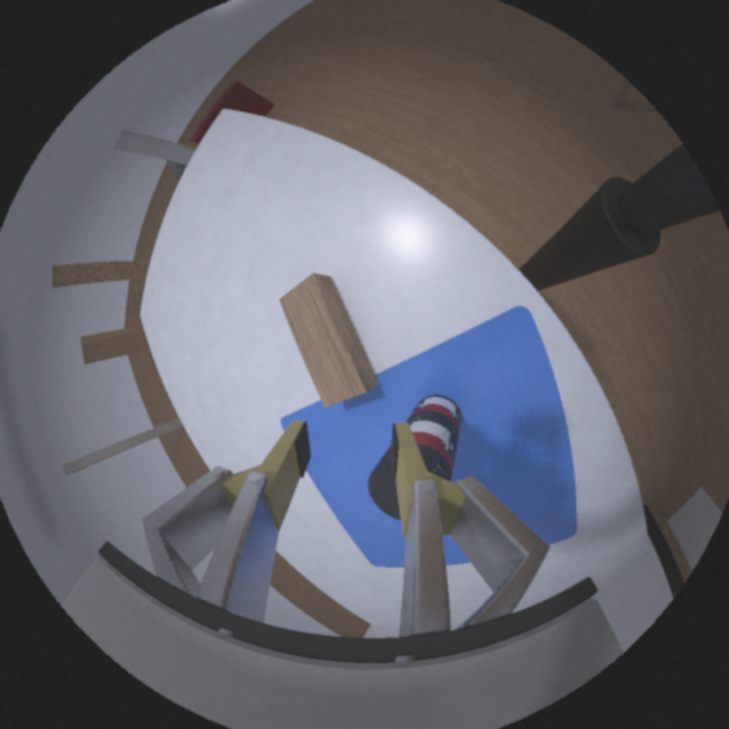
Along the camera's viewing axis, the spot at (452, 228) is 20.6 cm out.
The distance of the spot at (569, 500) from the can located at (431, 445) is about 25.2 cm.
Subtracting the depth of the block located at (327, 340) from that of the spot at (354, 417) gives 5.0 cm.
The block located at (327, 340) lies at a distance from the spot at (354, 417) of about 10.7 cm.
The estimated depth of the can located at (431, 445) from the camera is 14.9 cm.
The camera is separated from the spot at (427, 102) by 64.3 cm.
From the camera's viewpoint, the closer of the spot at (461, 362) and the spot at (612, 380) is the spot at (461, 362).
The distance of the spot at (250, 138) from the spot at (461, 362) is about 54.6 cm.
